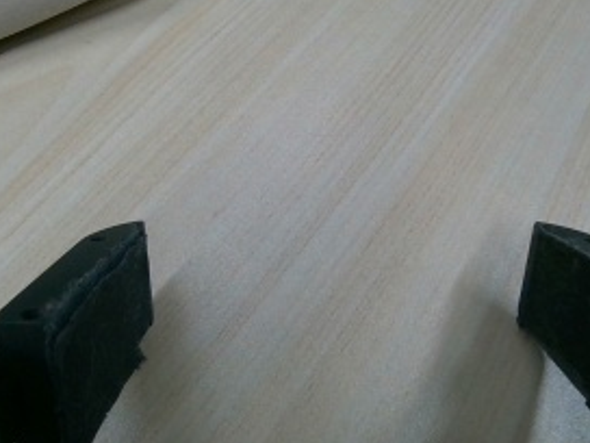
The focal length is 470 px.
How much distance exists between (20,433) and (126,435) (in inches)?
1.45

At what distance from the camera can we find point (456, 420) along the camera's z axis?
0.319ft

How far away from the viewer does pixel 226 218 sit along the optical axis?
11.8 centimetres

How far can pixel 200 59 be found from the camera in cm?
14.2

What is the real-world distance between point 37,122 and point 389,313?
10.8cm

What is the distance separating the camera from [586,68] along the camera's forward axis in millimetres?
141

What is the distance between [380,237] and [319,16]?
7.9 cm

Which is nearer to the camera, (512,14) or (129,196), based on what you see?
(129,196)

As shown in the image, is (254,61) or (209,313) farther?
(254,61)

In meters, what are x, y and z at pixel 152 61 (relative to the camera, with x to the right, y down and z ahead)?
(-0.043, -0.048, 0.141)

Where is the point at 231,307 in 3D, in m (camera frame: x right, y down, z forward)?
(-0.015, 0.020, 0.108)

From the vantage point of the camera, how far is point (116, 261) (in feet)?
0.249

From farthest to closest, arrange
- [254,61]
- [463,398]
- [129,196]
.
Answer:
1. [254,61]
2. [129,196]
3. [463,398]

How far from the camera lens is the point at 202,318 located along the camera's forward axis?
107mm

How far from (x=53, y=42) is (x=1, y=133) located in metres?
0.036

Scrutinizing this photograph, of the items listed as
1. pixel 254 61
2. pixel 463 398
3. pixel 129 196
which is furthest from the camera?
pixel 254 61

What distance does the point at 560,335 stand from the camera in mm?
82

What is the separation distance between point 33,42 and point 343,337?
0.129m

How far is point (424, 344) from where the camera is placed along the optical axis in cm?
10.4

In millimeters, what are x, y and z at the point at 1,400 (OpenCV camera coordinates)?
(-38, 23, 61)

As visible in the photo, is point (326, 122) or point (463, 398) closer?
point (463, 398)

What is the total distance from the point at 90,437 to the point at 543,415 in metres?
0.087

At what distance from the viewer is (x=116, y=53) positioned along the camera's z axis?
143mm
